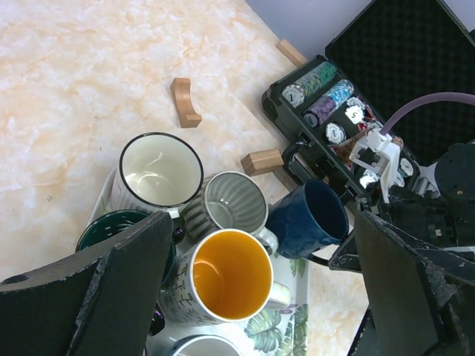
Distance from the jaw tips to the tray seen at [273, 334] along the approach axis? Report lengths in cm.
around 4 cm
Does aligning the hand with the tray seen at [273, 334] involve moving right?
yes
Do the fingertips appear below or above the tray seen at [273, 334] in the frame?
above
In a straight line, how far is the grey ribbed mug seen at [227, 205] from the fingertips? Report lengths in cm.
around 32 cm
